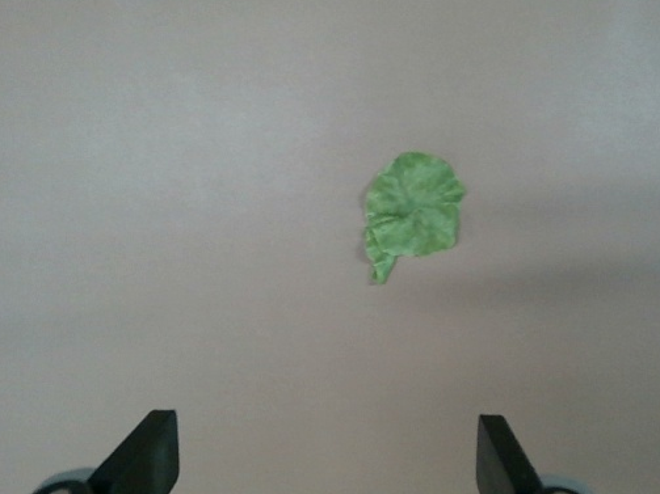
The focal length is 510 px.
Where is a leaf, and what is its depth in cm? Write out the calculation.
Location: (413, 197)
Opposite edges: (365, 233), (459, 183)
Size in pixels = sqrt((459 - 365)^2 + (233 - 183)^2) = 106 px
Actual size ≈ 11.5 cm
Distance from the camera = focal length * actual size / size in pixels = 510 * 11.5 / 106 = 55.3 cm
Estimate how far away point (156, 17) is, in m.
0.538
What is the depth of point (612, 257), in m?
0.560
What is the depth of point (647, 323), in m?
0.570
